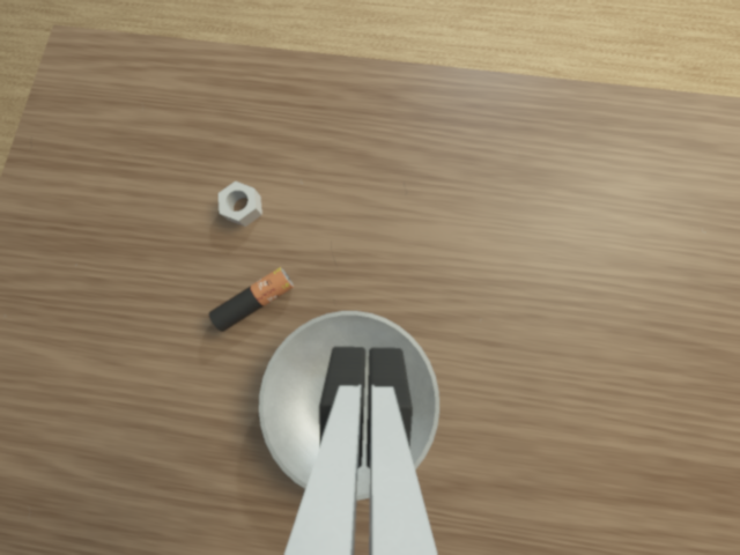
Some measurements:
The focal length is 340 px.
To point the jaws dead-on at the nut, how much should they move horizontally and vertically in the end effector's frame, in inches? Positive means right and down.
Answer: [-4.9, -1.3]
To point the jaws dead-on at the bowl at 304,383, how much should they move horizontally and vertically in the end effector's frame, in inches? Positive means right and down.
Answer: [-2.1, +4.5]
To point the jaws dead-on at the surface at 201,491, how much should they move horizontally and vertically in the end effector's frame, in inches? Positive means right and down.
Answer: [-5.4, +7.6]
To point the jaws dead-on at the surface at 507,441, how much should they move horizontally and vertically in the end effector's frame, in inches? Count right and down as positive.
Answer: [+4.4, +6.1]
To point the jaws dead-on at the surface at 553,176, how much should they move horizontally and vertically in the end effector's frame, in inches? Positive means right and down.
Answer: [+6.7, -2.0]
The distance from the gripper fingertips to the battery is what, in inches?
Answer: 8.3
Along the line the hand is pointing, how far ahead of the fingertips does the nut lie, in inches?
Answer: 9.3
